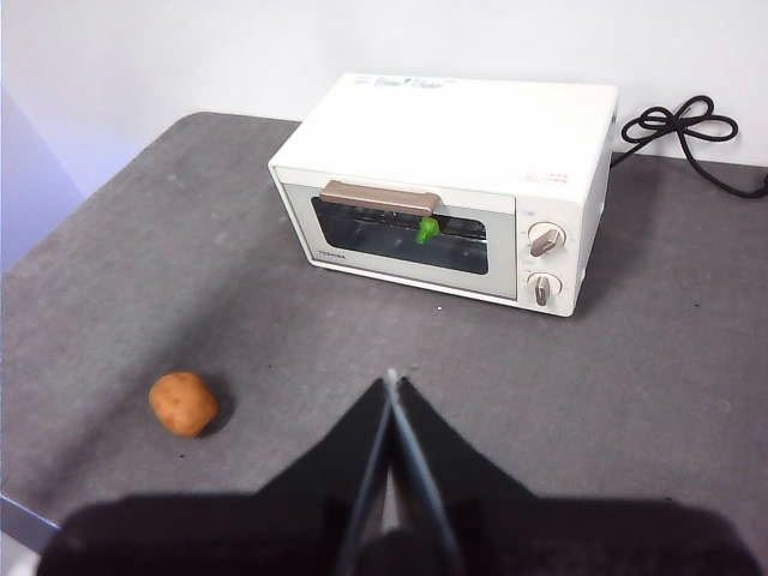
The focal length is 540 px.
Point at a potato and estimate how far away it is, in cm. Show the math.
Location: (184, 401)
Edges: (158, 378), (206, 426)
Size in the image = sqrt((206 - 158)**2 + (426 - 378)**2) = 68 px
Actual size ~ 8.3 cm
Depth = focal length * actual size / size in the image = 540 * 8.3 / 68 = 65.9 cm
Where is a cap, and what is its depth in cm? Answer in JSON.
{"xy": [425, 228], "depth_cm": 62.5}
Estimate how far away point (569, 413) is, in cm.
58.5
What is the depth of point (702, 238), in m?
0.715
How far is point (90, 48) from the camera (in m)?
1.174
